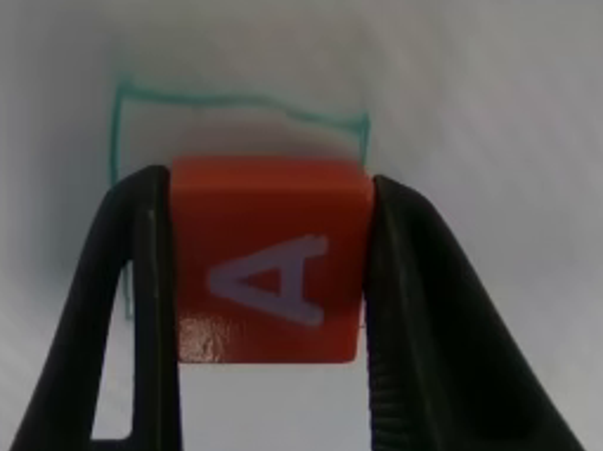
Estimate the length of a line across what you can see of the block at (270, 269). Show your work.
Real size ≈ 3.2 cm
Endpoints: (270, 157), (270, 362)
Size in pixels = 362 - 157 = 205 px
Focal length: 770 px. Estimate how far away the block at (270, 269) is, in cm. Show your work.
Depth = focal length × real size / size in pixels = 770 × 3.2 / 205 = 12.0 cm
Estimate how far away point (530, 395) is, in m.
0.08
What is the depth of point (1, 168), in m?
0.12
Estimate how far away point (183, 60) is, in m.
0.12
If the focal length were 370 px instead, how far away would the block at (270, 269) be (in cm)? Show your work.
Depth = focal length × real size / size in pixels = 370 × 3.2 / 205 = 5.8 cm
